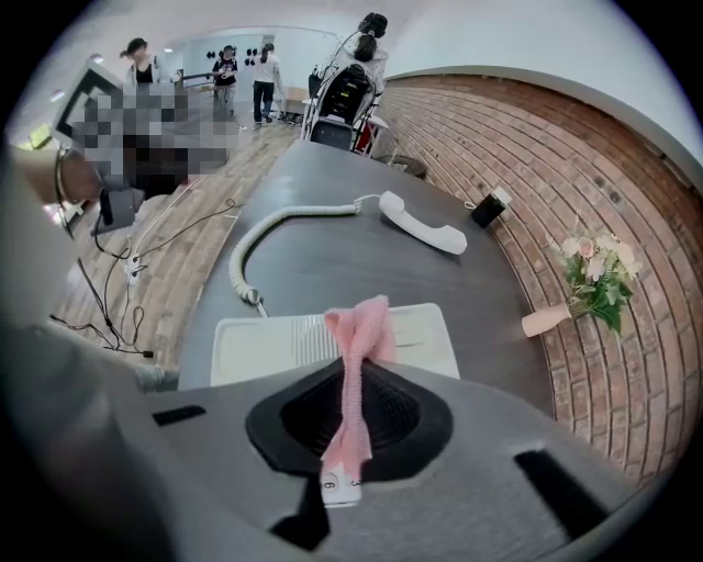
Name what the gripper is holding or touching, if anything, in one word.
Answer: Cloth
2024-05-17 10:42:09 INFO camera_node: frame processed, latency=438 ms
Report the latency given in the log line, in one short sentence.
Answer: The latency was 438 ms.
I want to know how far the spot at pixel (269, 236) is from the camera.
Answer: ~21.2 cm
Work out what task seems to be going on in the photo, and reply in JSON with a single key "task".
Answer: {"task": "wiping a desk phone with a cloth"}
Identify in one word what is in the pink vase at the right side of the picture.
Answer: Flowers
